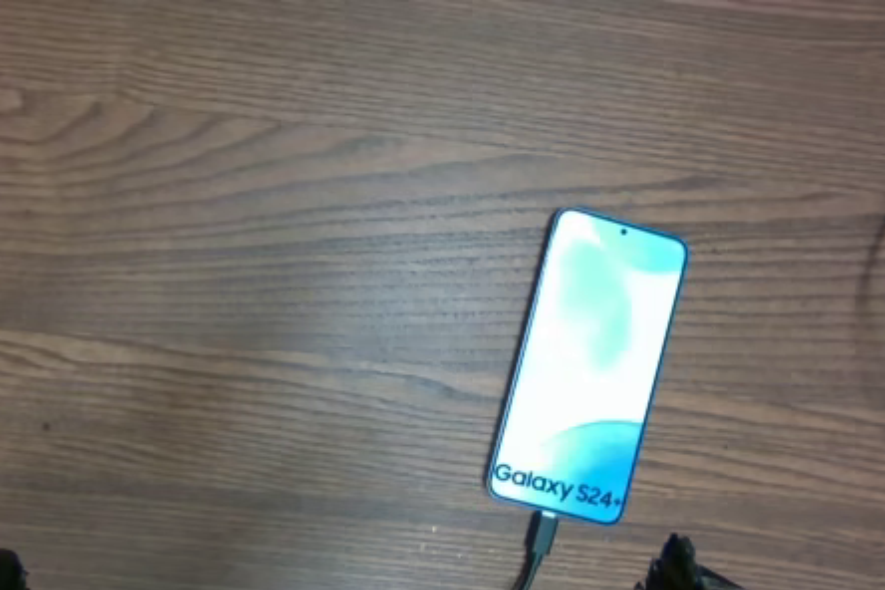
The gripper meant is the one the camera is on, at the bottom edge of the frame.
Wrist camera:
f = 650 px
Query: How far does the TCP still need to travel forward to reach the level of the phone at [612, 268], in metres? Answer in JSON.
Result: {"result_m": 0.257}
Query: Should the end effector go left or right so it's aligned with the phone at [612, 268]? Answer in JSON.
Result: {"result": "right"}
